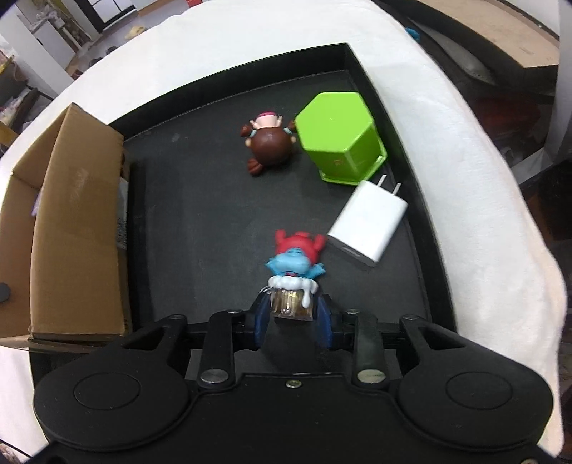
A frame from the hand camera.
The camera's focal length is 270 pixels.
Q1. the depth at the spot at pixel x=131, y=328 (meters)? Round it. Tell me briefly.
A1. 0.17 meters or so.

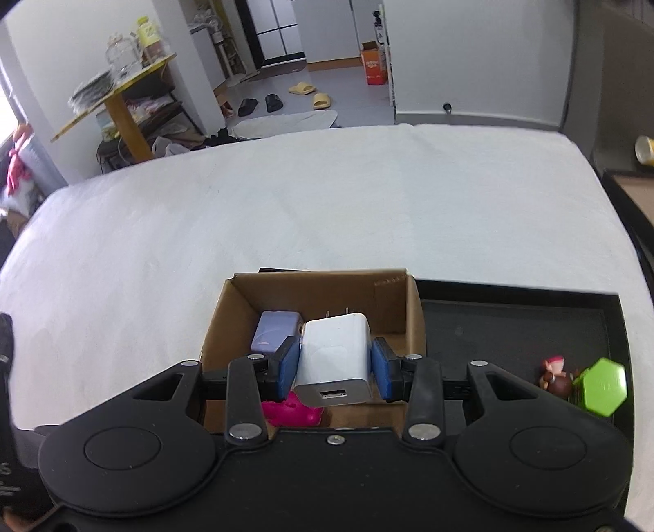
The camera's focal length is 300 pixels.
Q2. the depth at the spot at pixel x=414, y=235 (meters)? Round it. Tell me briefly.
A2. 0.37 meters or so.

